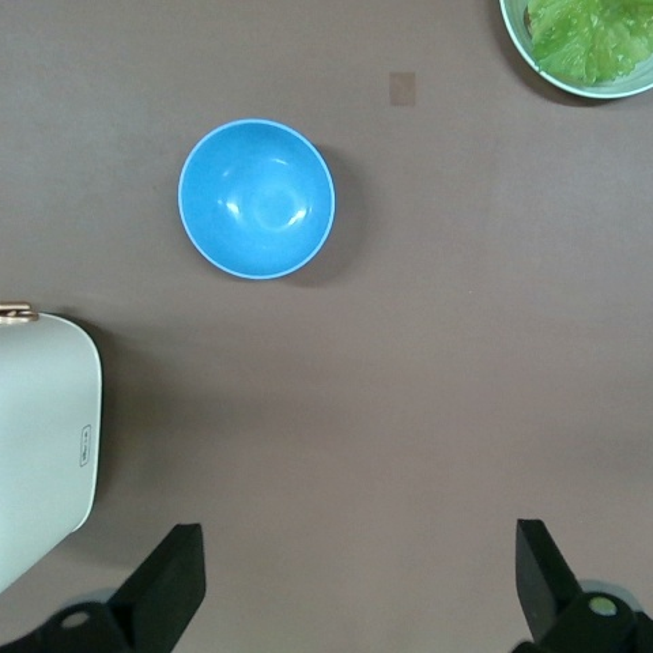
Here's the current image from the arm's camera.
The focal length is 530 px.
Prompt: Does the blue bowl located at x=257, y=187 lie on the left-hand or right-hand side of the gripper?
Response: Left

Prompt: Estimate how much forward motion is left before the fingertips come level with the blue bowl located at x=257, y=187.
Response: 34.7 cm

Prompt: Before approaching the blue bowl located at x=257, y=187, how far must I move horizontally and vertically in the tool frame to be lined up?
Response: Left: 12.0 cm, up: 16.9 cm

